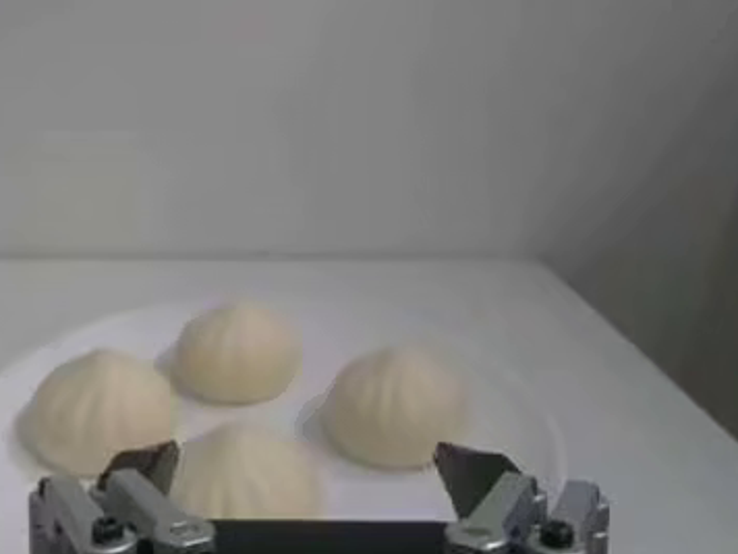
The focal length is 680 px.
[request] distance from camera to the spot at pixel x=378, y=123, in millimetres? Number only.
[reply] 596
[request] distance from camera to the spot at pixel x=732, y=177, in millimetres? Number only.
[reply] 661
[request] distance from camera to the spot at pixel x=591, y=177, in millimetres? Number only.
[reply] 642
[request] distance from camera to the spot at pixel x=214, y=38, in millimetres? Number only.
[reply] 550
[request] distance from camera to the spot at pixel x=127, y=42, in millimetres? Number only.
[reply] 541
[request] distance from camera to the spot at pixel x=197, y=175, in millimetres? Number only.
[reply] 589
